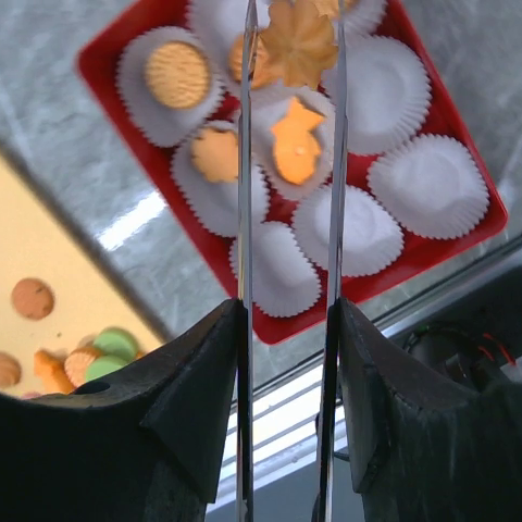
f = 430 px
Teleop here, how wide is the orange-brown cookie at (32,296) so I can set the jaws? (Unit: inches) Somewhere near 1.6 inches.
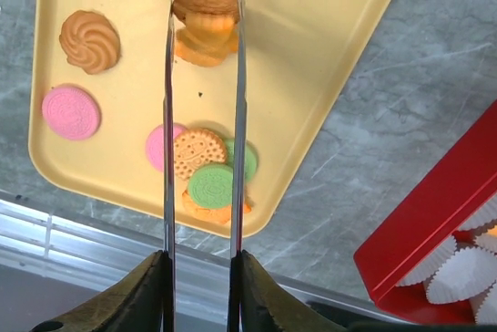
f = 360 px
Teleop here, how wide is the orange cookie at (198,146) so I can set the jaws? (Unit: inches) Somewhere near 1.6 inches.
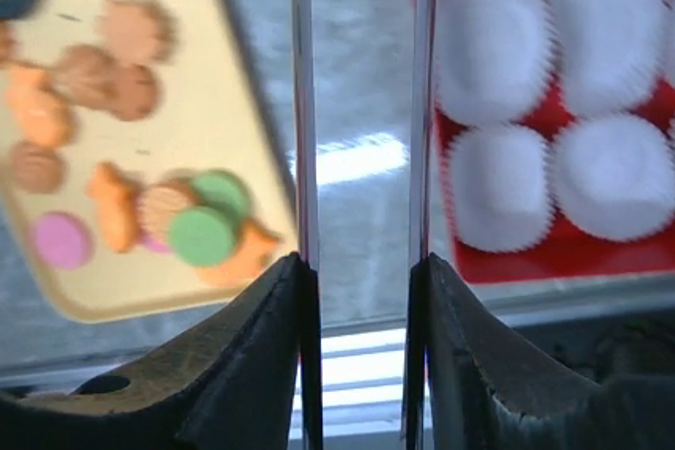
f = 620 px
Teleop here, how wide is the orange flower cookie at (109,188) so I can set the jaws? (Unit: inches) Somewhere near 1.0 inches.
